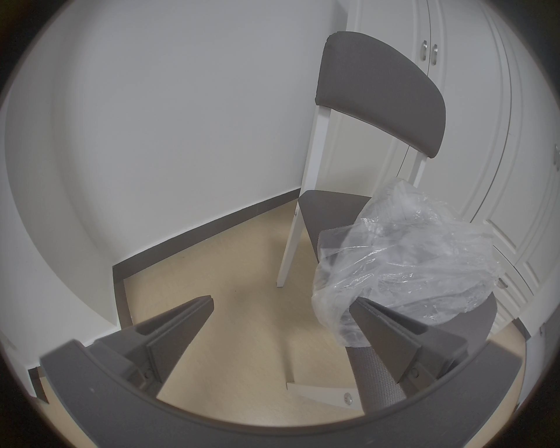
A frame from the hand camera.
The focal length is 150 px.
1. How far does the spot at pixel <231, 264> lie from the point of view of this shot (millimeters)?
I'd estimate 637 mm.
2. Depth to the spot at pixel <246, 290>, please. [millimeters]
Somewhere near 554 mm.
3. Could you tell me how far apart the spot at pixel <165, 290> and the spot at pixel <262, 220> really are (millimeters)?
Close to 641 mm.
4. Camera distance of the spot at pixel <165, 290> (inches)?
Close to 18.8 in.
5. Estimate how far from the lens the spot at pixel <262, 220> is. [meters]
It's 0.935 m away.
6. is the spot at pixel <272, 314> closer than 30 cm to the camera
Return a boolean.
false
